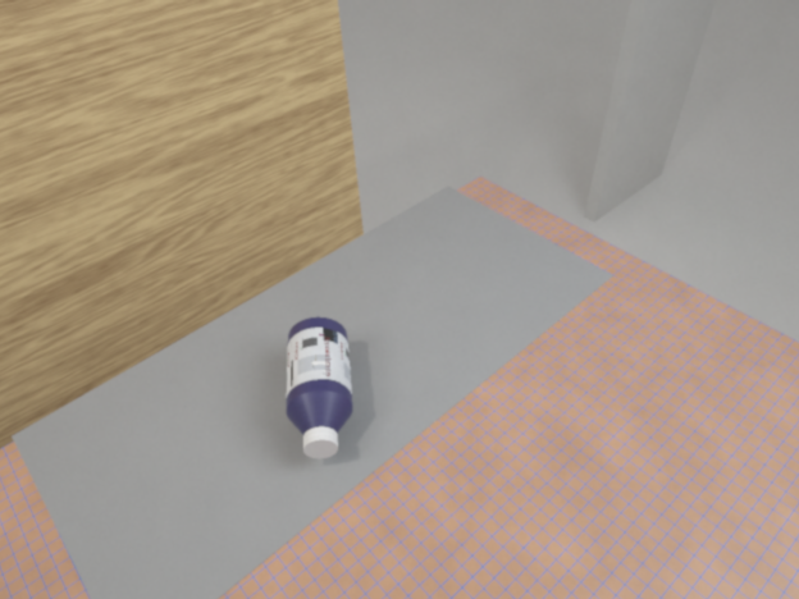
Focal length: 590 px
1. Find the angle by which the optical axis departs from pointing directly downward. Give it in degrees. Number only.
46
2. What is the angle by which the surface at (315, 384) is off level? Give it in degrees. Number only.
2
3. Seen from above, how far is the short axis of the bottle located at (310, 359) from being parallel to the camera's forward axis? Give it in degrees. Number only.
83
